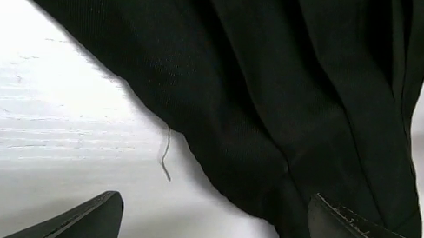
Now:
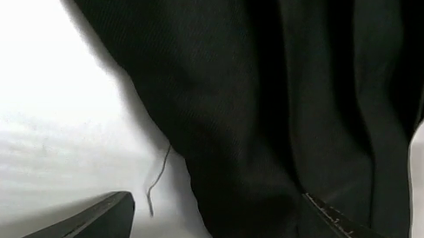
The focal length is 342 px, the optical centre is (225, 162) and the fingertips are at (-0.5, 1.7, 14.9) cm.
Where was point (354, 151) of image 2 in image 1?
[325, 104]
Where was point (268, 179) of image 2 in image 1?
[248, 139]
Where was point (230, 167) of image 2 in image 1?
[213, 133]
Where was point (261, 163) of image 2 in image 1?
[238, 128]
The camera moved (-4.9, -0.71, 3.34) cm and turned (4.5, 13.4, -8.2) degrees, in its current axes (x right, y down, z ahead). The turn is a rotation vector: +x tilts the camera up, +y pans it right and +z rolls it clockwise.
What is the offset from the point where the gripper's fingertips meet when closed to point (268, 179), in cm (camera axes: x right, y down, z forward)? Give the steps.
Match in image 1: (248, 139)
Lens distortion: small
Corrected for the turn = (248, 139) rotated by (-4.5, -13.4, 8.2) degrees = (169, 164)
Parallax in x = 169 - 268 = -99 px
Pixels from centre = 169 - 225 = -56 px
Depth = (focal length * move right - pixels from centre * move ahead) / parallax = (342 * (-4.9) - (-56) * 3.34) / (-99) = (-1675.8 - (-187.04)) / (-99) = -1488.76 / (-99) = 15.0 cm
Right of the camera = (x - centre x) * depth / focal length = (268 - 225) * 15.0 / 342 = 1.9 cm
Down from the camera = (y - centre y) * depth / focal length = (179 - 162) * 15.0 / 342 = 0.7 cm
Offset = (right, down, depth) - fingertips = (1.9, 0.7, 15.0) - (-0.5, 1.7, 14.9) = (2.4, -1.0, 0.1) cm
Between the fingers? maybe
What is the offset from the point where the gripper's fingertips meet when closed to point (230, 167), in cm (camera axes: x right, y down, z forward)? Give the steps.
Match in image 1: (213, 133)
Lens distortion: small
Corrected for the turn = (213, 133) rotated by (-4.5, -13.4, 8.2) degrees = (134, 152)
Parallax in x = 134 - 230 = -96 px
Pixels from centre = 134 - 225 = -91 px
Depth = (focal length * move right - pixels from centre * move ahead) / parallax = (342 * (-4.9) - (-91) * 3.34) / (-96) = (-1675.8 - (-303.94)) / (-96) = -1371.86 / (-96) = 14.3 cm
Right of the camera = (x - centre x) * depth / focal length = (230 - 225) * 14.3 / 342 = 0.2 cm
Down from the camera = (y - centre y) * depth / focal length = (167 - 162) * 14.3 / 342 = 0.2 cm
Offset = (right, down, depth) - fingertips = (0.2, 0.2, 14.3) - (-0.5, 1.7, 14.9) = (0.7, -1.5, -0.6) cm
Between the fingers? maybe
